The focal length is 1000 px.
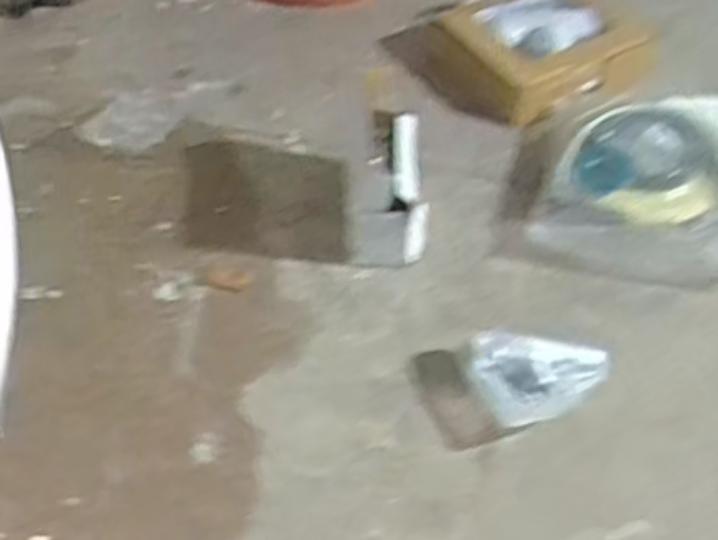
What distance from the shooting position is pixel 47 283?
2.450 feet

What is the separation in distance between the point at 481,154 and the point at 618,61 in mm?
189

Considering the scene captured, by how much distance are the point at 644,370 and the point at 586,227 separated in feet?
0.437

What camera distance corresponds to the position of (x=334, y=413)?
26.28 inches

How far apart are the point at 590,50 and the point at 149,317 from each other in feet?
1.519

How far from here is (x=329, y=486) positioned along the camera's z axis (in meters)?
0.630

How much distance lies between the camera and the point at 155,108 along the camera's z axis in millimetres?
893

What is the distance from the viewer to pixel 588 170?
806mm

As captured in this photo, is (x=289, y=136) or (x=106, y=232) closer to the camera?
(x=106, y=232)

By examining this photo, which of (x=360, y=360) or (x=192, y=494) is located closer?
(x=192, y=494)

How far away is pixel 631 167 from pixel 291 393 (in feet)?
1.121

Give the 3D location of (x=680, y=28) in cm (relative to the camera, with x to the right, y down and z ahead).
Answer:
(33.7, -25.2, 107.4)

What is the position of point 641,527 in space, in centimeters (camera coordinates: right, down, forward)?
(17.0, 15.5, 60.5)

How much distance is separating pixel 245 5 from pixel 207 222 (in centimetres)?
30.6

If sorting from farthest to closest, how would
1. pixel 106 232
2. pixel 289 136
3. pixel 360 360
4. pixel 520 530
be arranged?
pixel 289 136
pixel 106 232
pixel 360 360
pixel 520 530

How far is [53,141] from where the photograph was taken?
33.22 inches

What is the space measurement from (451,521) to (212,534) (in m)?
0.146

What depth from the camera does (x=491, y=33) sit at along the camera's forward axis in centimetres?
91.9

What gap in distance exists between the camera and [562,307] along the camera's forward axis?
2.381ft

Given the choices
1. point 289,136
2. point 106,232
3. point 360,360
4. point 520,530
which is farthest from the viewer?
point 289,136

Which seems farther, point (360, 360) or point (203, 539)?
point (360, 360)

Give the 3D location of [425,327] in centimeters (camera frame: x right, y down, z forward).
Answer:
(4.8, 4.2, 72.9)

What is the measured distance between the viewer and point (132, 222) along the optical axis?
2.593 ft
